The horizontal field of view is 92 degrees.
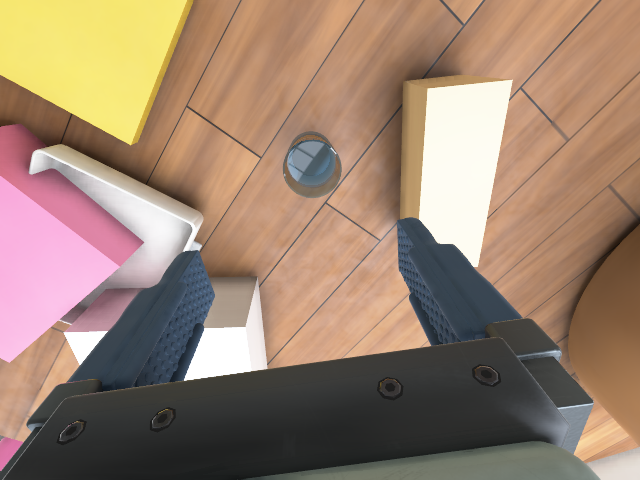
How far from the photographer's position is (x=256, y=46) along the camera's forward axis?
397 millimetres

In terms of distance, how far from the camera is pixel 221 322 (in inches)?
17.61

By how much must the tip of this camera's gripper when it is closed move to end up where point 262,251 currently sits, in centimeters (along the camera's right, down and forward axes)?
(-9.0, 1.0, 37.9)

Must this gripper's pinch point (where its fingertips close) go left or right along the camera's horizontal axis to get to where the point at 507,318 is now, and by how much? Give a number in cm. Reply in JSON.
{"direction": "right", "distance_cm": 5.8}

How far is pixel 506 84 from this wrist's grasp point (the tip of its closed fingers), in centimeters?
29.0

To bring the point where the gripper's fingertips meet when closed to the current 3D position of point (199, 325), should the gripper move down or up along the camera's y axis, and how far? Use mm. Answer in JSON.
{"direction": "down", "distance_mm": 27}

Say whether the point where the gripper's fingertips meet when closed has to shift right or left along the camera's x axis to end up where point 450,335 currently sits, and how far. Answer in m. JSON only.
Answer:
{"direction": "right", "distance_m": 0.049}

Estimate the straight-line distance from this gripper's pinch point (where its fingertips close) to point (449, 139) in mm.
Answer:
257

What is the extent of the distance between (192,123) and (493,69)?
1.386ft

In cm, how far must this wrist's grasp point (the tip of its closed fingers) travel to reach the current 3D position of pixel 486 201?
29.6

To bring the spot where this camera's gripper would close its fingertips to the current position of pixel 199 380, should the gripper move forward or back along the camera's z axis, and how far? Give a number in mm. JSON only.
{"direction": "back", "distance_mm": 88}

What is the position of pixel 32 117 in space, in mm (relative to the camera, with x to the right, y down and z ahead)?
(-394, -168, 422)

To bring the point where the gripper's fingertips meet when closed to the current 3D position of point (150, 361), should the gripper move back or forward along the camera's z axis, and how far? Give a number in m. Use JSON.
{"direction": "back", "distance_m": 0.055}

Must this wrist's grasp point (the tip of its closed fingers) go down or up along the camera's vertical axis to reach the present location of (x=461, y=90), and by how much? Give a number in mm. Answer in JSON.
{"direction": "up", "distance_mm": 157}

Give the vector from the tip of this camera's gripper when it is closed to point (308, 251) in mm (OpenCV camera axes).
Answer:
(-11, 10, 383)

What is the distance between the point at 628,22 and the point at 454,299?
567mm

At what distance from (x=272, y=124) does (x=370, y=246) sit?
0.254 m

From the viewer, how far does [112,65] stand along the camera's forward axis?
1.243 ft

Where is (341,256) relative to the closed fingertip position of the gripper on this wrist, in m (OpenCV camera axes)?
(0.047, 0.020, 0.391)

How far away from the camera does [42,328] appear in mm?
462
